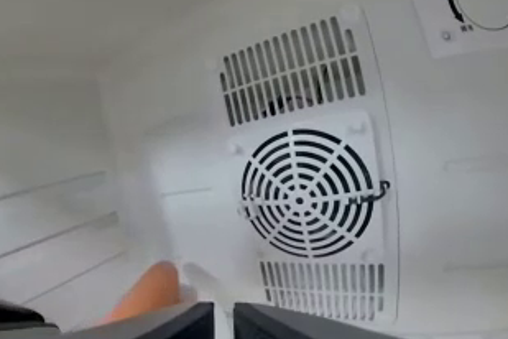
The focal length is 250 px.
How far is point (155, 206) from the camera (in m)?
0.22
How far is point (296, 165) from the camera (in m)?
0.14
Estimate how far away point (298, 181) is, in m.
0.14
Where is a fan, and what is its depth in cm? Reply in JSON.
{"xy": [309, 191], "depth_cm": 13.8}
